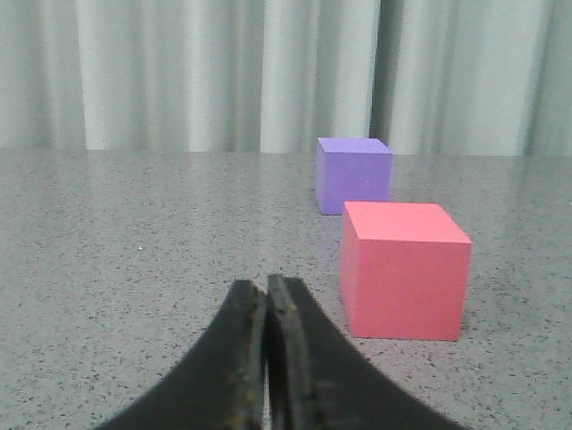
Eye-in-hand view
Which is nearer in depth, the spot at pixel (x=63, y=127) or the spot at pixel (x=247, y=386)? spot at pixel (x=247, y=386)
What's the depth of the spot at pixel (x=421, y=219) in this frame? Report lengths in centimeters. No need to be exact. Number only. 31
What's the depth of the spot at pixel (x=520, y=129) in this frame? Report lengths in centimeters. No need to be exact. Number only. 72
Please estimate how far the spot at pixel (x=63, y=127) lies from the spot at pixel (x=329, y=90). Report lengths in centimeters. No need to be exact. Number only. 37
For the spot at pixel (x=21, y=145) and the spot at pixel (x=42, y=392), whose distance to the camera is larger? spot at pixel (x=21, y=145)
